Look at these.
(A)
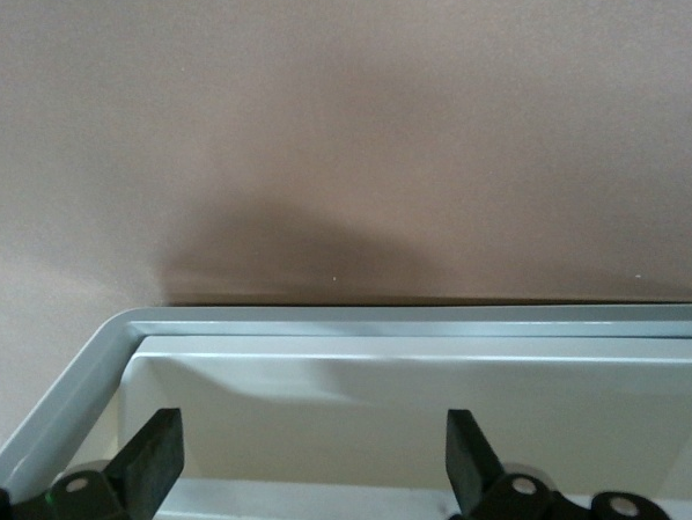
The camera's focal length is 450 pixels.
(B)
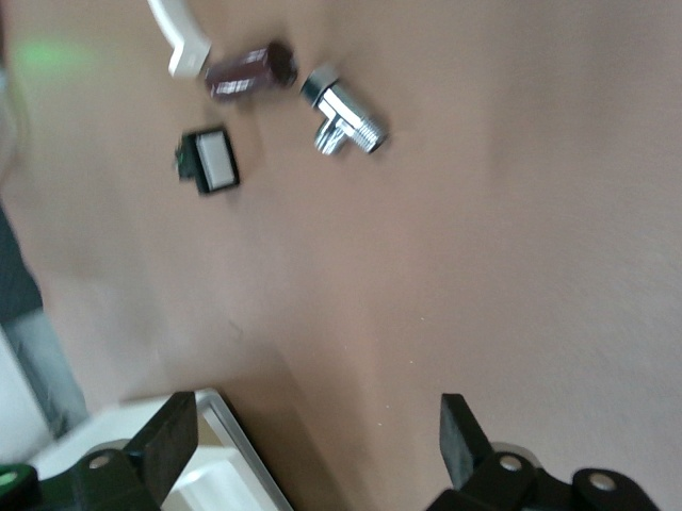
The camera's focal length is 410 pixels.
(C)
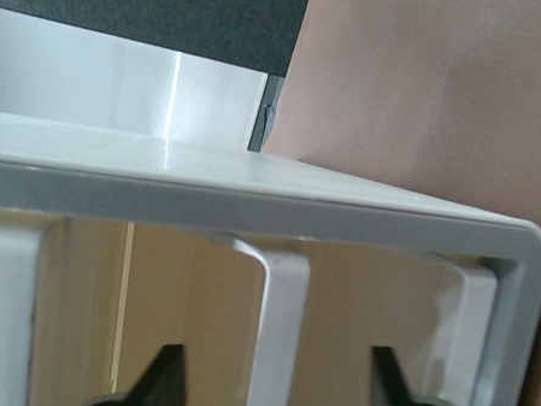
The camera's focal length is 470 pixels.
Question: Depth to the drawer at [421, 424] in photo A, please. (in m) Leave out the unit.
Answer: 0.20

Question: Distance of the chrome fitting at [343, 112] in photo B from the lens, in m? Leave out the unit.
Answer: 0.25

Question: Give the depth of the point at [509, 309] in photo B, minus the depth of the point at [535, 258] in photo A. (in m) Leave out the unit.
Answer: 0.08

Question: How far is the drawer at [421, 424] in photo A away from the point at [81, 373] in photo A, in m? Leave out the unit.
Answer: 0.15

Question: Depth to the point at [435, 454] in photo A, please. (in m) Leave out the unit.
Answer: 0.22

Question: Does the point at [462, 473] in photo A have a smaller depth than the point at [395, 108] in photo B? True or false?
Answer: true

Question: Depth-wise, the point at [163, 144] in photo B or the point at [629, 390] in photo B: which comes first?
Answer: point at [629, 390] in photo B

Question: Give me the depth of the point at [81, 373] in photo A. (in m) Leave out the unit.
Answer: 0.18

